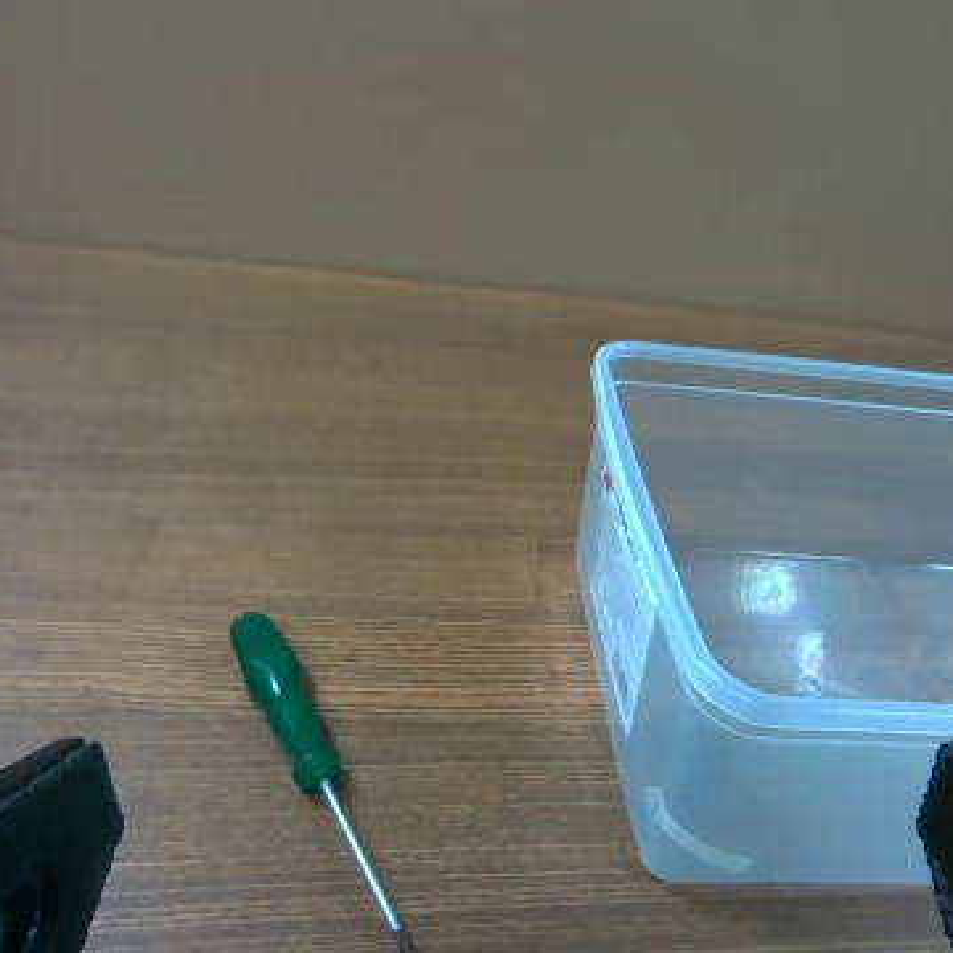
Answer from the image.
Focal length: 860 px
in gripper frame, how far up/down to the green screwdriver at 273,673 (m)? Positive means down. +0.112
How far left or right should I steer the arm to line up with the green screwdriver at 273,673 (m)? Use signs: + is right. -0.085
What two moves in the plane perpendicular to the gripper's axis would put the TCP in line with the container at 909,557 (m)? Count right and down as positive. [+0.178, +0.138]
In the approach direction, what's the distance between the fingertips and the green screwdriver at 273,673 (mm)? 158
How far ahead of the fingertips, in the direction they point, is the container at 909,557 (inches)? 10.8
